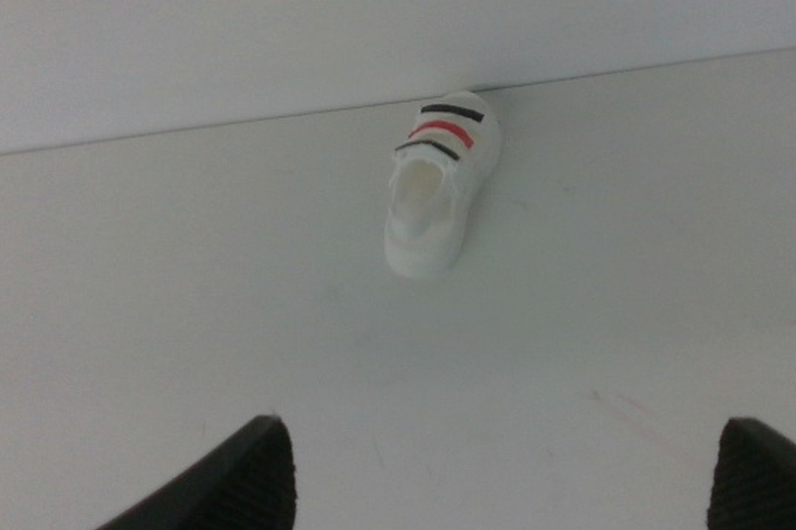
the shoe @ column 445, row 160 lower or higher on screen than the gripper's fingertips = higher
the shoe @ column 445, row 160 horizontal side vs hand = left
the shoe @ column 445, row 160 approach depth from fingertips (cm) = 30.2
